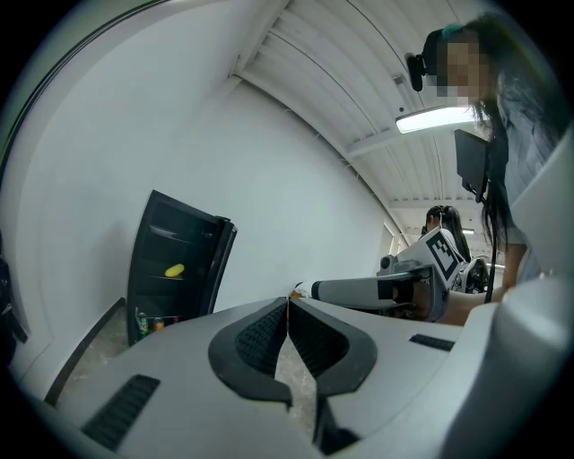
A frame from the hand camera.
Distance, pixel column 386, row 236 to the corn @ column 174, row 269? I'd say 417.7 cm.
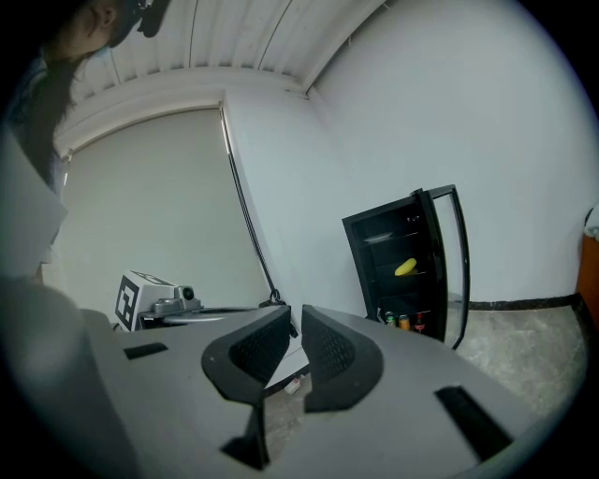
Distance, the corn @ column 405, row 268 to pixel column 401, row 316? I'd say 33.6 cm.
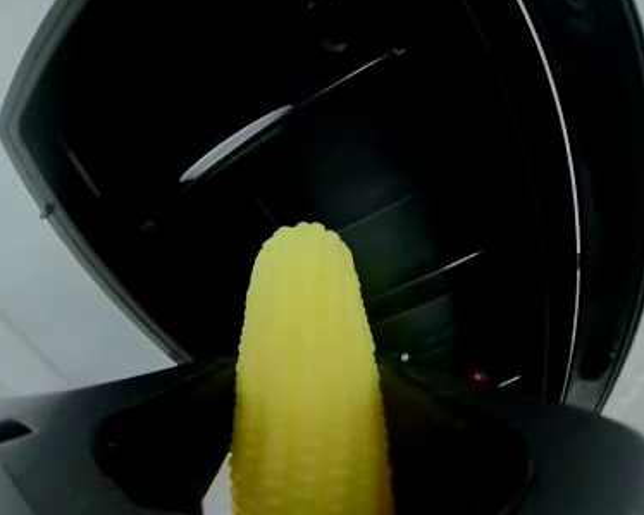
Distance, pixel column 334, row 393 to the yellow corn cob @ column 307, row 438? I'd say 1.7 cm.
